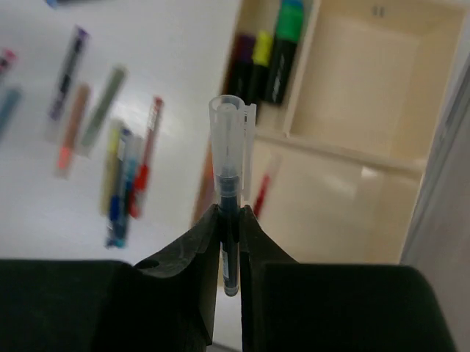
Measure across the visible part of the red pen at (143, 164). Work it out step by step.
Real size ~ 15.0 cm
Endpoints: (133, 217), (157, 97)
Size in the image = sqrt((157 - 133)**2 + (217 - 97)**2) = 122 px
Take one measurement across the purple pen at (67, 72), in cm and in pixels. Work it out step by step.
Real size ~ 11.4 cm
Endpoints: (52, 119), (82, 29)
Size in the image = sqrt((82 - 52)**2 + (119 - 29)**2) = 95 px
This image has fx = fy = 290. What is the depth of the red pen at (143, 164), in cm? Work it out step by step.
Distance from the camera = focal length * real size / size in the image = 290 * 15.0 / 122 = 35.7 cm
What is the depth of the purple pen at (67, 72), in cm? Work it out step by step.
Distance from the camera = focal length * real size / size in the image = 290 * 11.4 / 95 = 34.8 cm
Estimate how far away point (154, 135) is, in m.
0.352
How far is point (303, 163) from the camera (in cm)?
35.7
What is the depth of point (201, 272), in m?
0.065
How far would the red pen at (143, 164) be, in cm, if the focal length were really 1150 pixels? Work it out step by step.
Distance from the camera = focal length * real size / size in the image = 1150 * 15.0 / 122 = 141.4 cm
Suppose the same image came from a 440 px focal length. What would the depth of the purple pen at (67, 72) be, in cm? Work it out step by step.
Distance from the camera = focal length * real size / size in the image = 440 * 11.4 / 95 = 52.8 cm
